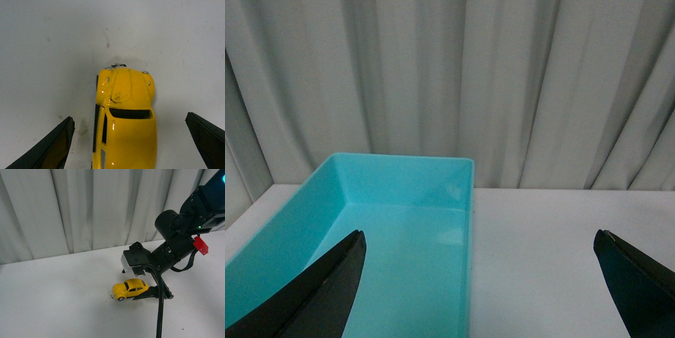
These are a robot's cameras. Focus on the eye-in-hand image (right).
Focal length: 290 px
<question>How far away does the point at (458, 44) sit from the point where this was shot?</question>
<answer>Approximately 433mm.</answer>
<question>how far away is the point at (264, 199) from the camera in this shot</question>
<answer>541mm, roughly.</answer>
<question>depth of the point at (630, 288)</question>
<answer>I'd say 83mm.</answer>
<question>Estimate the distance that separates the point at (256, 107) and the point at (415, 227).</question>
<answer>I get 340mm.</answer>
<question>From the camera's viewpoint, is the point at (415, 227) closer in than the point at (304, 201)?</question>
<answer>no</answer>
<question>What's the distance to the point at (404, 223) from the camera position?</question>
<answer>Its depth is about 481mm.</answer>
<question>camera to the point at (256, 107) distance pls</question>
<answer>The point at (256, 107) sits about 486mm away.</answer>
